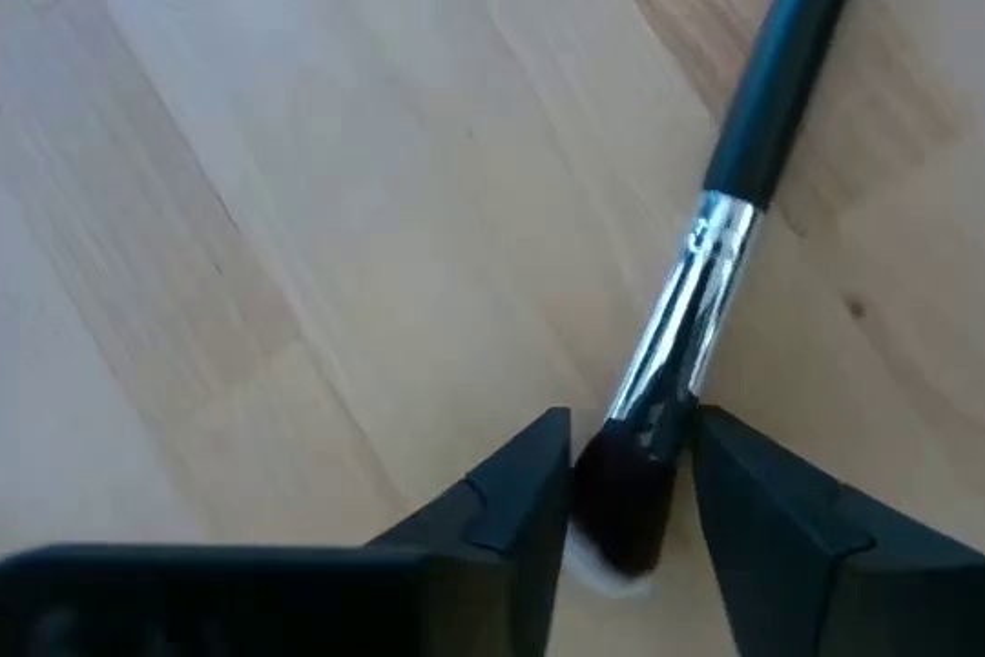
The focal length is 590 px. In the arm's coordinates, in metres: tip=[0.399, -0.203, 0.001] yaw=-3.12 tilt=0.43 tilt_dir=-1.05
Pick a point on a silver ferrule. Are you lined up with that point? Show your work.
Silver ferrule: at (690, 312)
Where the gripper would land: (634, 437)
Gap right in the picture ≈ 0.010 m
Gap up in the picture ≈ 0.022 m
Picture right, in the arm's axes = (cos(yaw), sin(yaw)) = (cos(-3.12), sin(-3.12)) = (-1.000, -0.022)
Picture up, in the arm's axes = (-sin(yaw), cos(yaw)) = (0.022, -1.000)
Move = gap right · picture right + gap up · picture up = 0.010 · (-1.000, -0.022) + 0.022 · (0.022, -1.000) = (-0.010, -0.022) m
Goal = tip + move = (0.399, -0.203) + (-0.010, -0.022) = (0.389, -0.225) m
Distance to move = √((-0.010)² + (-0.022)²) = 0.024 m
Lined up (within 0.02 m)? 0.024 ≥ 0.02, so no
